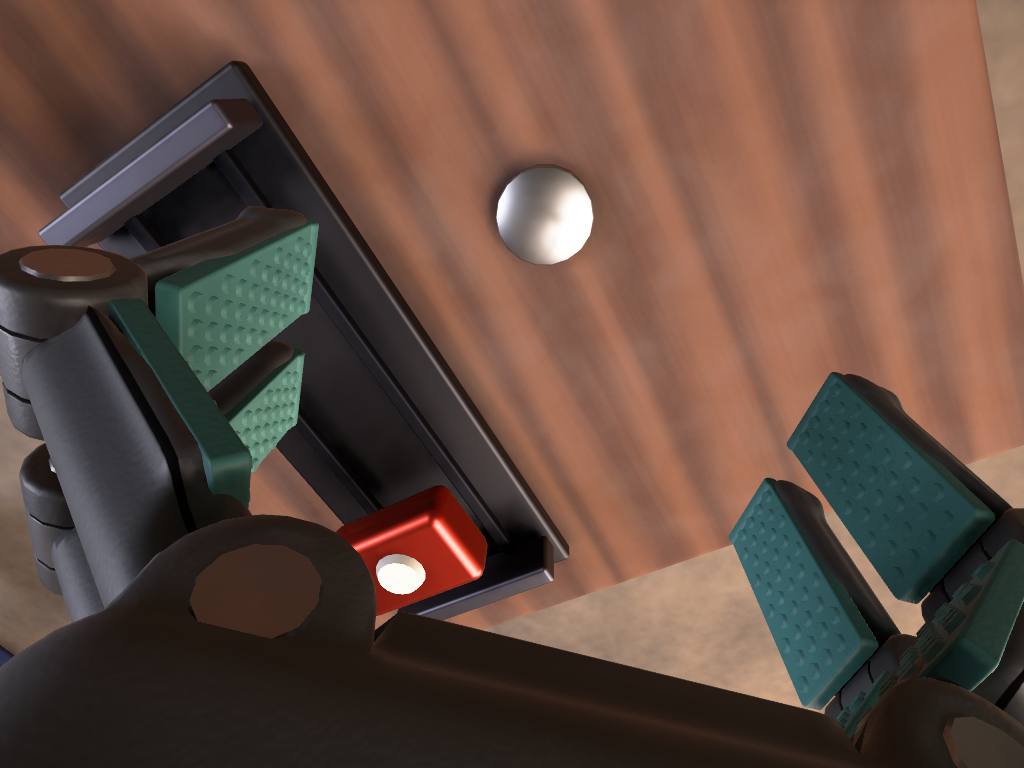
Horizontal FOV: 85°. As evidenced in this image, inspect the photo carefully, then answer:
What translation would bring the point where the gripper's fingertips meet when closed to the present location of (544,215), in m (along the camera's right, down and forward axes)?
(0.010, -0.096, 0.180)

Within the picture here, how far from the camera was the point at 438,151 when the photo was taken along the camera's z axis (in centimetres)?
30.9

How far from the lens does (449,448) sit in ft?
1.26

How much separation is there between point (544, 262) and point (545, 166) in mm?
52

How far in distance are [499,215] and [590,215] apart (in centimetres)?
5.1

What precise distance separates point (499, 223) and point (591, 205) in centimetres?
5.2

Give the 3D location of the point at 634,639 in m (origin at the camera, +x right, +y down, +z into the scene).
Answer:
(0.337, 0.702, 1.531)

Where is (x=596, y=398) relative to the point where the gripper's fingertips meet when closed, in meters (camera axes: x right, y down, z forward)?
(0.049, 0.007, 0.247)

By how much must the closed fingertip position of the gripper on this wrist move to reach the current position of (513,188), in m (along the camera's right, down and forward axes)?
(-0.008, -0.111, 0.178)

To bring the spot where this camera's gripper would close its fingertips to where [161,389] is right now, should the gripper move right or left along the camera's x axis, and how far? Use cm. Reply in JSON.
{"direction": "left", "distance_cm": 4.3}

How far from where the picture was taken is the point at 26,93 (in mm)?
308

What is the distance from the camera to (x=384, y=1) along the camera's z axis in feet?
0.91

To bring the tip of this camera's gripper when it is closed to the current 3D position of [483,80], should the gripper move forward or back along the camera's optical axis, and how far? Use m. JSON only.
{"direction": "forward", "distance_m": 0.163}

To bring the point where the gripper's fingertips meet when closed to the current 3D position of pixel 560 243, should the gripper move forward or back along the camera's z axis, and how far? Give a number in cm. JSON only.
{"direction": "forward", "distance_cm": 18.8}

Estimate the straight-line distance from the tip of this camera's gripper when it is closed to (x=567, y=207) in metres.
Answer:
0.21

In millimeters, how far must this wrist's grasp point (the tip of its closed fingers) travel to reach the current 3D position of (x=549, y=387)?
245

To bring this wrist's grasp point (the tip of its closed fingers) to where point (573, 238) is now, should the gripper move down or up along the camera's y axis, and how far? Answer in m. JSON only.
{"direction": "up", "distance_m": 0.086}

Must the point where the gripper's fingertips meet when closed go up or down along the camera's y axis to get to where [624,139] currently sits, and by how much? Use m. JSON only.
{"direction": "up", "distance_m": 0.135}

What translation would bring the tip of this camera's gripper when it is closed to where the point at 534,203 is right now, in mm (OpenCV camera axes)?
(4, -102, 178)

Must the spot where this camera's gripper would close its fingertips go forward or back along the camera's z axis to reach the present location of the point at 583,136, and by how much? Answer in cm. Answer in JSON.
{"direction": "forward", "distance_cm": 17.3}
